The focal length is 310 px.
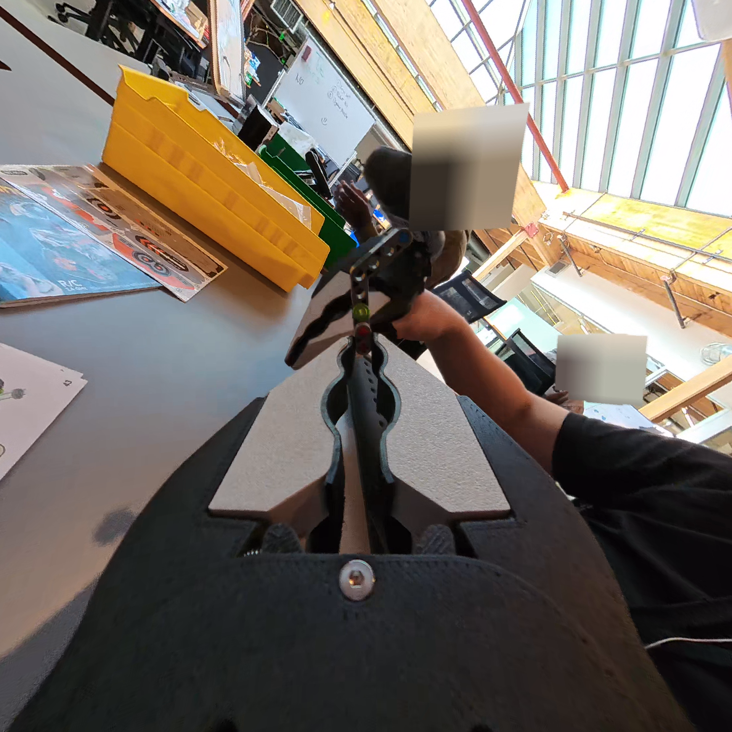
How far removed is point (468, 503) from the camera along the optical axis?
66 millimetres

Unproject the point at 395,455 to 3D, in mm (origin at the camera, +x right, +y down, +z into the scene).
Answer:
(7, 22, 76)

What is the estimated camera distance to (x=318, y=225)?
0.610 metres

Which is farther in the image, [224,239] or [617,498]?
[224,239]

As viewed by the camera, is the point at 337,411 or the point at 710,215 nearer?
the point at 337,411

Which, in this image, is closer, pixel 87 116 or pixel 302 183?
pixel 87 116

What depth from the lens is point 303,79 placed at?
2977mm

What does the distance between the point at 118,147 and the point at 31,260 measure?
0.242m

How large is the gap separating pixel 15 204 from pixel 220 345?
174 mm

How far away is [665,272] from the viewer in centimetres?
448.8

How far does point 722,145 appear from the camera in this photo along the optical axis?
383.9 cm

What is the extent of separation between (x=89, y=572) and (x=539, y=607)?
0.178 meters

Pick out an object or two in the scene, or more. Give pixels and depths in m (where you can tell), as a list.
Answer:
- yellow bin (206, 178): 0.383 m
- green bin (336, 238)
- dark grey bent beam (366, 277): 0.154 m
- grey table (158, 376): 0.223 m
- flat toy box (59, 245): 0.236 m

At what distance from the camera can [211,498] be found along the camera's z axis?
2.63 inches

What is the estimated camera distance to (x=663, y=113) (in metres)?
4.274

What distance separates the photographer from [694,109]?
3940 mm

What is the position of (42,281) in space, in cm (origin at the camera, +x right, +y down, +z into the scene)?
(-21.4, -5.6, 20.4)

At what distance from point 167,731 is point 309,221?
581 millimetres
